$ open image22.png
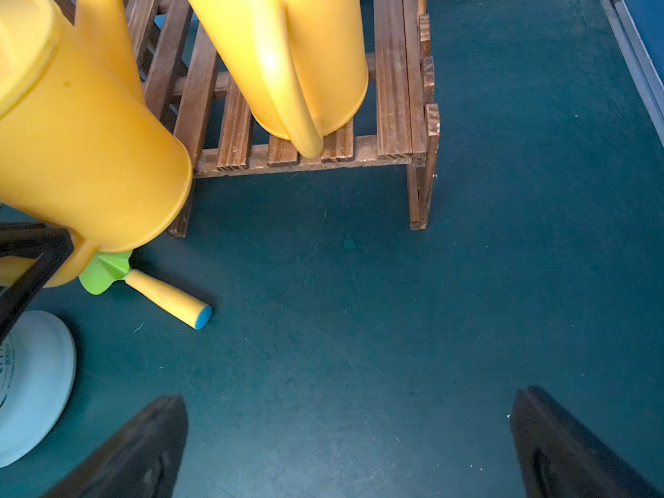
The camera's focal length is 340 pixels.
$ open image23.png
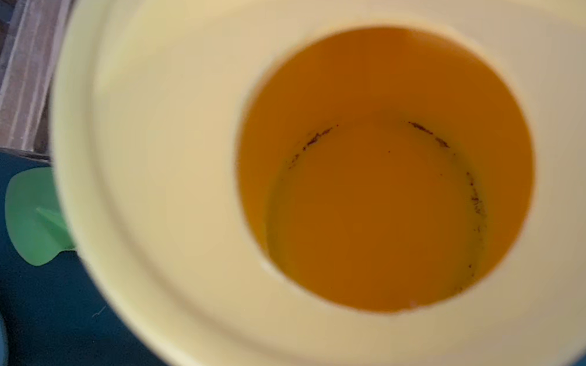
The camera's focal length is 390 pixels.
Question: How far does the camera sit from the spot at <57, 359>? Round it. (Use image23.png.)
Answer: 0.37 metres

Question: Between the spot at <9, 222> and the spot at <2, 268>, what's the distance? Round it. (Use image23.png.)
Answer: 0.04 metres

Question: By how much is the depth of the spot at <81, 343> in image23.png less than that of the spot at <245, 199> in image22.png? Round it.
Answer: 0.06 metres

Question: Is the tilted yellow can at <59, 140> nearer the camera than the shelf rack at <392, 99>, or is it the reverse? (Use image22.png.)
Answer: The tilted yellow can

